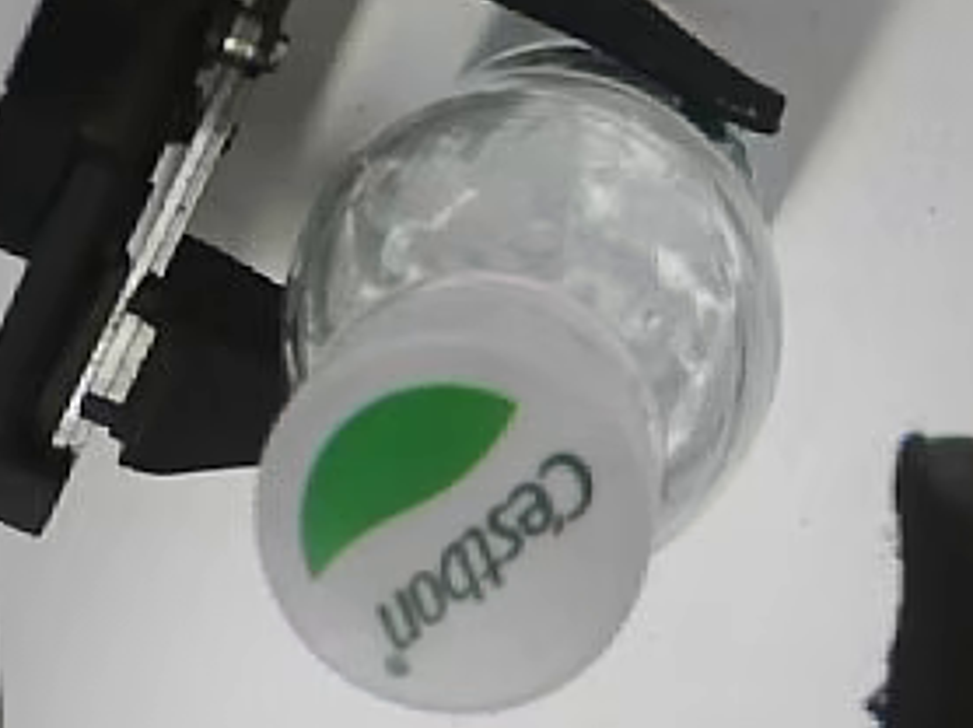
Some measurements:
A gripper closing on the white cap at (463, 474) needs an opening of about 3 centimeters.
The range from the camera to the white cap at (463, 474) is 13 centimeters.
